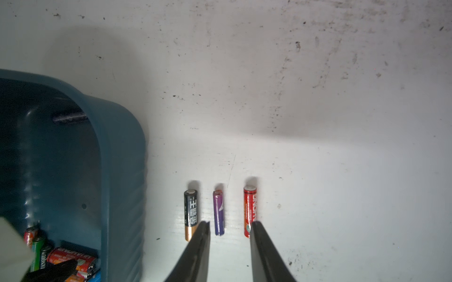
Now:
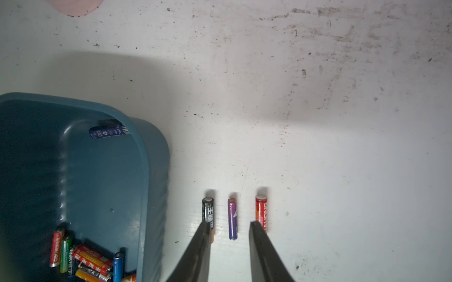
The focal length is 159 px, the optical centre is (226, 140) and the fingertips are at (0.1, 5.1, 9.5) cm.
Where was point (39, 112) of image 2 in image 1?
out of view
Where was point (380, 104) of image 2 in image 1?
[384, 81]
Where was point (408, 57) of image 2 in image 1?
[417, 26]
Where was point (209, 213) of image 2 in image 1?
[192, 207]
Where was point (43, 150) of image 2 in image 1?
[1, 139]
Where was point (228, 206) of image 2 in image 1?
[213, 199]
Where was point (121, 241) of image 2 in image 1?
[96, 240]
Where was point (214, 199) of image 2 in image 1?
[198, 191]
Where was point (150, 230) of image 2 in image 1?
[120, 226]
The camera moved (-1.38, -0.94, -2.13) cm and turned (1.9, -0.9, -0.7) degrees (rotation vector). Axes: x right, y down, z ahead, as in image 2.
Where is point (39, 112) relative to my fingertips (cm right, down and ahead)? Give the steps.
Same point in image 1: out of view, so can't triangulate
Depth by eye ~ 16.6 cm
Right of the camera ~ -19.7 cm
Down from the camera ~ -2.7 cm
From the fingertips = (right, down, depth) - fingertips = (-19.7, -2.7, 16.6) - (0.1, 5.1, 9.5) = (-19.8, -7.8, 7.1) cm
Would closing now pinch that exact spot? no
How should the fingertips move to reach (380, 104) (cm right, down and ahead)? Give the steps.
Same point in image 1: (384, 81)
Lens distortion: small
With the camera's turn undone = (384, 81) rotated by (-1.9, 0.9, 0.7) degrees = (388, 88)
Parallax in y = 88 - 104 = -16 px
Pixels from centre = 88 - 140 = -52 px
Depth = (focal length * move down - pixels from centre * move ahead) / parallax = (159 * (-0.94) - (-52) * (-2.13)) / (-16) = (-149.46 - 110.76) / (-16) = -260.22 / (-16) = 16.3 cm
Right of the camera ~ 15.9 cm
Down from the camera ~ -3.4 cm
From the fingertips = (right, down, depth) - fingertips = (15.9, -3.4, 16.3) - (0.1, 5.1, 9.5) = (15.8, -8.5, 6.8) cm
Would closing now pinch that exact spot? no
